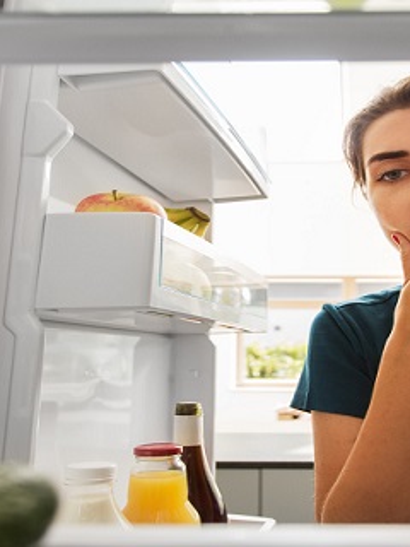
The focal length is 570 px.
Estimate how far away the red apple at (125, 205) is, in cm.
87.1
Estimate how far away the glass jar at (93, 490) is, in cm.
58.6
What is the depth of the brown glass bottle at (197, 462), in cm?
85.7
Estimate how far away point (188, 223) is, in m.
1.211
